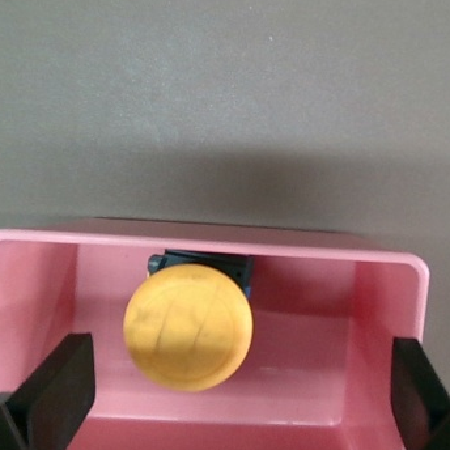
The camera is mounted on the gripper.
- Is the yellow cap's width bigger than 0.09 m? Reply YES or NO.
- NO
- Camera-to-pink bin range? Use m. No need to be exact.
- roughly 0.24 m
- Camera distance of the yellow cap? Use m. No need to be exact.
- roughly 0.15 m
